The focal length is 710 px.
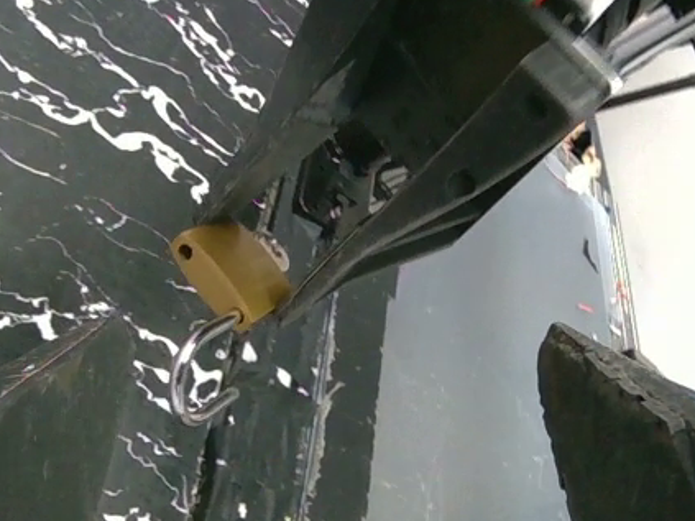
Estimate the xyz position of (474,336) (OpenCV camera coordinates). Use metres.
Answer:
(0.114, 0.068, 0.648)

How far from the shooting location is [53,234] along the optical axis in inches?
14.89

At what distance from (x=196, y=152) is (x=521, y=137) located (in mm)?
327

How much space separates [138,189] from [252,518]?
0.673 feet

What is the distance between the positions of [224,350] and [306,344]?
7.2 cm

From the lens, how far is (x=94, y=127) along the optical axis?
0.424 meters

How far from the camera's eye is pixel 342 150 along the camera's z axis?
58.5cm

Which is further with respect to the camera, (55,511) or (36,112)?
(36,112)

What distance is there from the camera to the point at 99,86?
43.9 cm

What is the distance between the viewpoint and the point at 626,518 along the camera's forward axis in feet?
0.338

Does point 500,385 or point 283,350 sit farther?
point 500,385

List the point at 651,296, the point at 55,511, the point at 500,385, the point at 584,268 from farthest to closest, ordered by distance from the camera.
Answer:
the point at 651,296 > the point at 584,268 > the point at 500,385 > the point at 55,511

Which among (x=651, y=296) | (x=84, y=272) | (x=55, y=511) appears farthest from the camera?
(x=651, y=296)

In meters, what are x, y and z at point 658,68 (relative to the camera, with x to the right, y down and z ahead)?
(0.803, -0.498, 1.830)

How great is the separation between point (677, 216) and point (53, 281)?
9.564ft

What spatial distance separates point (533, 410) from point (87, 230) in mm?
454

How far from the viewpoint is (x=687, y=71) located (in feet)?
5.769

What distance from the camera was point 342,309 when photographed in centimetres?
52.5

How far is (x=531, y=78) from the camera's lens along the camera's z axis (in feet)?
0.594

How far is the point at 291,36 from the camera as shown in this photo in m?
0.616

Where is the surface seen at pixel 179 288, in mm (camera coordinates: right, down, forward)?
(-101, 17, 427)

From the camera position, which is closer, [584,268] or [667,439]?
[667,439]
